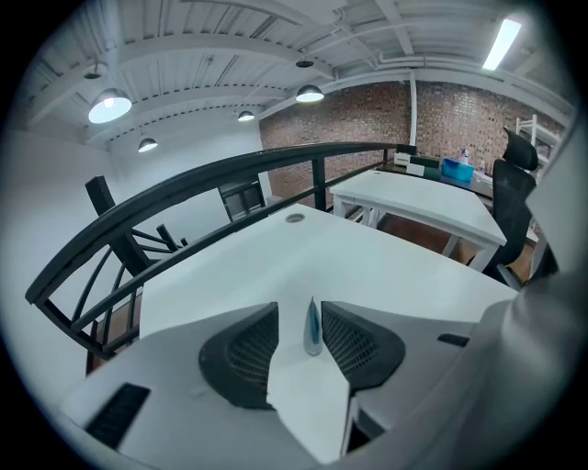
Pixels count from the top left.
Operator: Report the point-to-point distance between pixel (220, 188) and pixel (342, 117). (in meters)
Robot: 4.983
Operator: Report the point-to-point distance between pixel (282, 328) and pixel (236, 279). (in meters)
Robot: 0.147
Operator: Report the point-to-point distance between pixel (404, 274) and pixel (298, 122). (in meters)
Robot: 5.175
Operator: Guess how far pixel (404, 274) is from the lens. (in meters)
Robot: 0.228
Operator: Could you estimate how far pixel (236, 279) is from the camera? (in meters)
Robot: 0.276
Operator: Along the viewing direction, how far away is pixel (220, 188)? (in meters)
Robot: 5.103
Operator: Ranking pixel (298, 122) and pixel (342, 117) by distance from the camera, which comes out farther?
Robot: pixel (298, 122)
